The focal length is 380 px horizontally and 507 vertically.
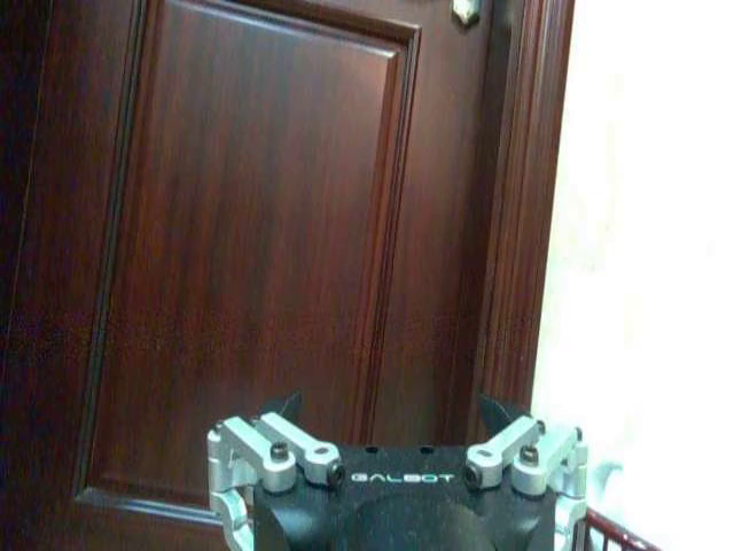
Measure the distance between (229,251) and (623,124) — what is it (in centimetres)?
59.0

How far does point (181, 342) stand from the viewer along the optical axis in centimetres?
56.4

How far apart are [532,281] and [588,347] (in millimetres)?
109

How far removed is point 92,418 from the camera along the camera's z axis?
55.2 cm

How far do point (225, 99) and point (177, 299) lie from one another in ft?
0.792

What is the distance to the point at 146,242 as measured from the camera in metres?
0.560

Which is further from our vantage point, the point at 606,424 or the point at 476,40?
the point at 476,40

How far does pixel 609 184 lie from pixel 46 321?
0.826m

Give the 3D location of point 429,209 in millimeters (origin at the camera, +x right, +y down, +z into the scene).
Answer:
(91, -85, 596)

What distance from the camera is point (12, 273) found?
0.526 meters

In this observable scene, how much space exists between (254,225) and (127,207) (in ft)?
0.615

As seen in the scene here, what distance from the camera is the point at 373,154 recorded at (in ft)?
1.944

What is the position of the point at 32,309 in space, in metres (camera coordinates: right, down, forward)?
(-0.500, 0.032, 0.544)

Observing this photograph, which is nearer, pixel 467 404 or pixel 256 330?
pixel 467 404

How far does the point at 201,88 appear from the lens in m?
0.570

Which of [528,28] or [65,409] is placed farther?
[65,409]

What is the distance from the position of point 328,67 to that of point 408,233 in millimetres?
235

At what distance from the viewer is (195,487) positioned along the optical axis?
56.4 cm

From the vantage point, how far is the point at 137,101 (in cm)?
55.9

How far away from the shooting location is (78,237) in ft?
1.800

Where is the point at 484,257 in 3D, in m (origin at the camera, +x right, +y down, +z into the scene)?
(0.156, -0.023, 0.517)
